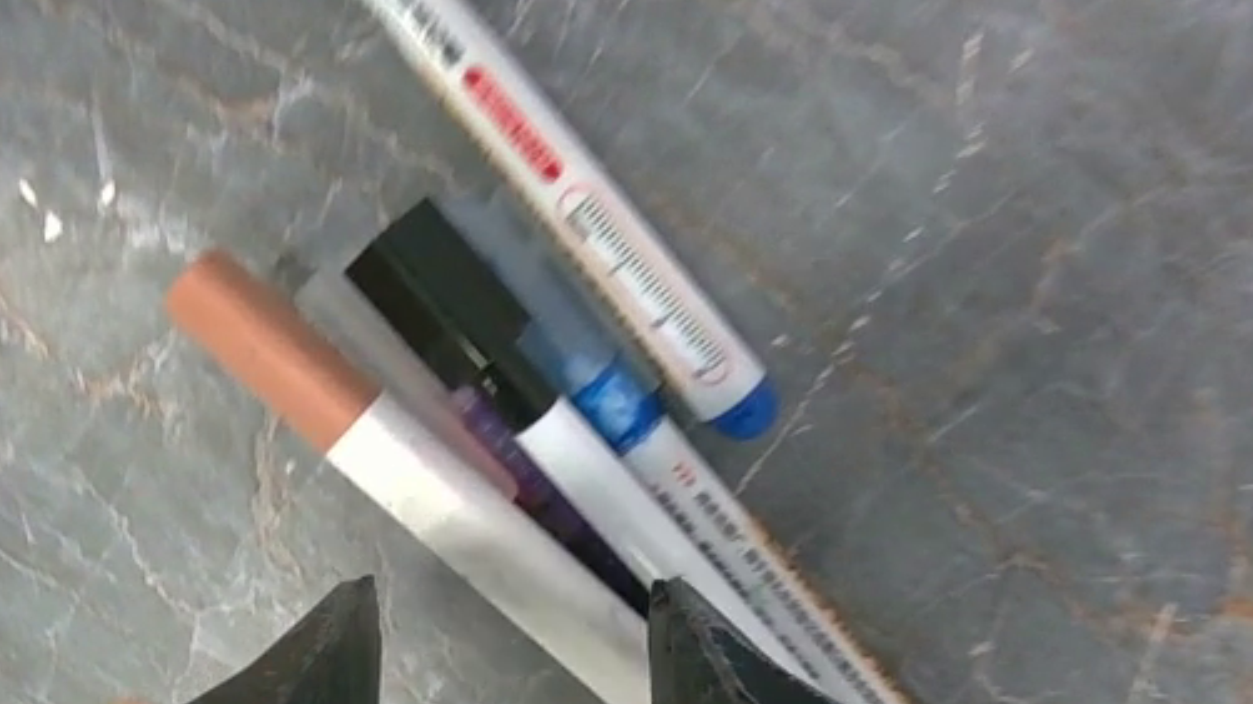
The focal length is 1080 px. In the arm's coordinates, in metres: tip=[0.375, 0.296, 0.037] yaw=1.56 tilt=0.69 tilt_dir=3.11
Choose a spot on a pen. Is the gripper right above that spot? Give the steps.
Pen: at (455, 51)
Going straight down, the gripper lands at: (514, 588)
Offset right in the picture ≈ -0.008 m
Offset up in the picture ≈ 0.075 m
Picture right, in the arm's axes = (cos(yaw), sin(yaw)) = (cos(1.56), sin(1.56)) = (0.011, 1.000)
Picture up, in the arm's axes = (-sin(yaw), cos(yaw)) = (-1.000, 0.011)
Move = offset right × picture right + offset up × picture up = -0.008 × (0.011, 1.000) + 0.075 × (-1.000, 0.011) = (-0.075, -0.007) m
Target = tip + move = (0.375, 0.296) + (-0.075, -0.007) = (0.300, 0.289) m
Distance to move = √((-0.075)² + (-0.007)²) = 0.075 m
Lined up (within 0.02 m)? 0.075 ≥ 0.02, so no
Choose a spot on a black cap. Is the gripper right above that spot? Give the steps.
Black cap: at (425, 278)
Going straight down, the gripper lands at: (514, 588)
Offset right in the picture ≈ -0.011 m
Offset up in the picture ≈ 0.044 m
Picture right, in the arm's axes = (cos(yaw), sin(yaw)) = (cos(1.56), sin(1.56)) = (0.011, 1.000)
Picture up, in the arm's axes = (-sin(yaw), cos(yaw)) = (-1.000, 0.011)
Move = offset right × picture right + offset up × picture up = -0.011 × (0.011, 1.000) + 0.044 × (-1.000, 0.011) = (-0.044, -0.011) m
Target = tip + move = (0.375, 0.296) + (-0.044, -0.011) = (0.331, 0.285) m
Distance to move = √((-0.044)² + (-0.011)²) = 0.045 m
Lined up (within 0.02 m)? 0.045 ≥ 0.02, so no
